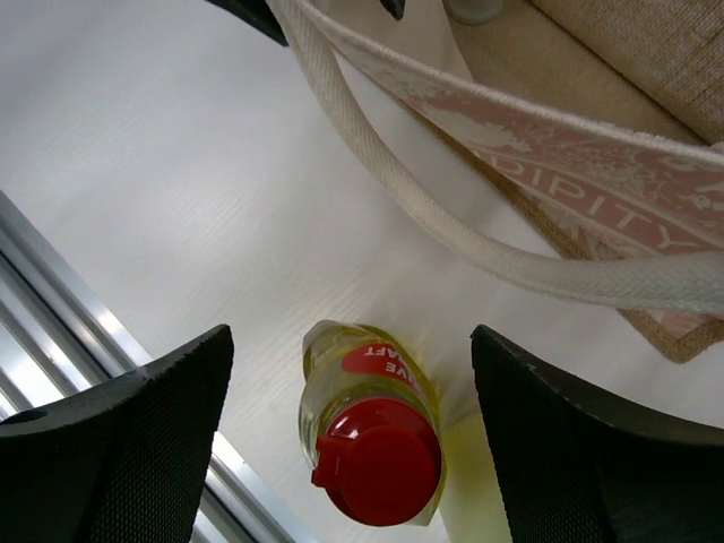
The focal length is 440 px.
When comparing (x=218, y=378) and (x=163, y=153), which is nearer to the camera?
(x=218, y=378)

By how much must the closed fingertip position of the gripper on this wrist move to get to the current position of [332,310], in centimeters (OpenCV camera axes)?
(-1.7, 0.4, 15.7)

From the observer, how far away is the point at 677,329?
0.28m

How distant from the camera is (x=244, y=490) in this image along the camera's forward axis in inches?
11.40

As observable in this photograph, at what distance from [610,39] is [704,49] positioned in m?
0.06

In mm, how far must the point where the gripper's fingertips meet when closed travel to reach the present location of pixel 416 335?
158

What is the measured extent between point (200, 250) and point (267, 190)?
0.06 meters

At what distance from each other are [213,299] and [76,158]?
0.16m

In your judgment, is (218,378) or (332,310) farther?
(332,310)

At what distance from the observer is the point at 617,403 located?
88 mm

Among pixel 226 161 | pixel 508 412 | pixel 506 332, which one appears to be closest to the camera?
pixel 508 412

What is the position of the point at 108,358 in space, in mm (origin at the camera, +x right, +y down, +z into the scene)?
(-179, 58, 310)

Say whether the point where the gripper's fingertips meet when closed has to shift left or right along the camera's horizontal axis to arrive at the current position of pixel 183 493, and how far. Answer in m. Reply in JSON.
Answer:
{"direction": "left", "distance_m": 0.040}

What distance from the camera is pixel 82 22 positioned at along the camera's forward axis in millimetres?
353

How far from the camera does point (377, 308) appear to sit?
0.30 m

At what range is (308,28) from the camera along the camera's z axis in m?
0.15

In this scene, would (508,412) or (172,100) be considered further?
(172,100)

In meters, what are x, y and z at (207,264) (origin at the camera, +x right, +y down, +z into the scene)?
(-0.110, -0.008, 0.316)

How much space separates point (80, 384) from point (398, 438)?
285 millimetres

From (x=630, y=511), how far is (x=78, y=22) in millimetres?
461

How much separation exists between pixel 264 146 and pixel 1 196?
0.20 m

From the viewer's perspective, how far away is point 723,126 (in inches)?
10.82

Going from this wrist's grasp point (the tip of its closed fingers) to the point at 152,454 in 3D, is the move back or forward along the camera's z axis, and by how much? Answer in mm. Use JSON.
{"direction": "back", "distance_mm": 57}

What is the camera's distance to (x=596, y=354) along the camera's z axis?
0.29 m

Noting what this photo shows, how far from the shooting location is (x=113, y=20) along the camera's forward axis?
1.155 feet

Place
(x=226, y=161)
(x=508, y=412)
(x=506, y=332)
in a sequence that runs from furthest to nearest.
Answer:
(x=226, y=161), (x=506, y=332), (x=508, y=412)

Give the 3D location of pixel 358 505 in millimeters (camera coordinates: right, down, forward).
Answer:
(-1, 58, 110)
